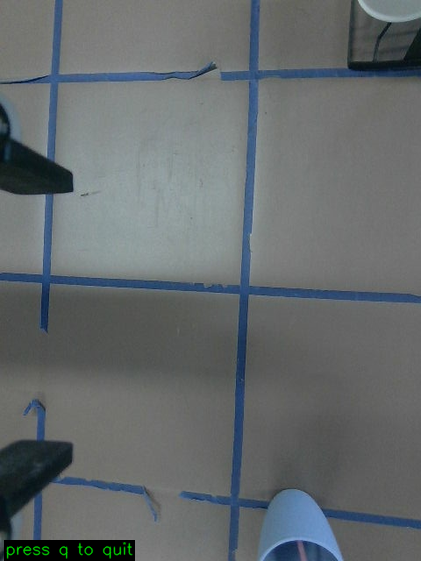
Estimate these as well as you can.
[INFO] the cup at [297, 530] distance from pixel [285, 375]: 150 millimeters
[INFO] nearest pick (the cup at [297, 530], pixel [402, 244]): The cup at [297, 530]
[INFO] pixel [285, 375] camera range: 453 millimeters
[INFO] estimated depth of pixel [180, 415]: 470 millimeters
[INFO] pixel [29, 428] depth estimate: 496 millimeters
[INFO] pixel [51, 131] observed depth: 489 millimeters
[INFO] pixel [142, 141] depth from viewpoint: 474 millimeters
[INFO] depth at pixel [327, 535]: 366 millimeters
